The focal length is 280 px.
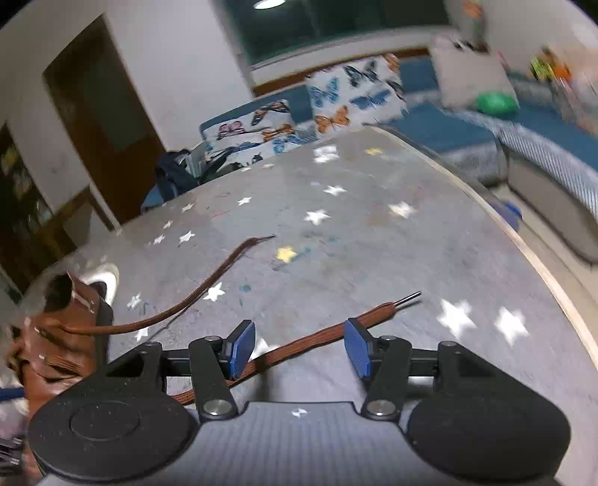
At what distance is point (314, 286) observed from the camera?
0.655 ft

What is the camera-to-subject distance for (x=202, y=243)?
0.318 m

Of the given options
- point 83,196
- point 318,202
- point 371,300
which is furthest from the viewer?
point 83,196

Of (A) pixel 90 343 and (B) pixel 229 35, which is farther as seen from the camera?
(B) pixel 229 35

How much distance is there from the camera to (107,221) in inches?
86.32

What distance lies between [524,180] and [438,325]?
1.367 meters

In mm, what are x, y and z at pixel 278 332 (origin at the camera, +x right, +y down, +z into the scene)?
(-14, 48, 179)

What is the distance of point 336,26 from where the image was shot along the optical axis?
178.4 centimetres

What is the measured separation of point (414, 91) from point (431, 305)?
1.847 metres

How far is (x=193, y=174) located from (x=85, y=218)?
74.28 inches

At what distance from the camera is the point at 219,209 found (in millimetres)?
382

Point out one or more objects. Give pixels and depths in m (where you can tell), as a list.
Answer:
- shoe (55, 347)
- blue sofa (448, 127): 1.136 m

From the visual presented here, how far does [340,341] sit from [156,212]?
48.8 centimetres

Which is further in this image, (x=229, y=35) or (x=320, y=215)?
(x=229, y=35)

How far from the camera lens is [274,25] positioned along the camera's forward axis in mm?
1765

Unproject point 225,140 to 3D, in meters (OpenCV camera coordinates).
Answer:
(-0.459, -0.740, 1.580)

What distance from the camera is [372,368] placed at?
88mm

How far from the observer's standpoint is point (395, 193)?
10.18 inches
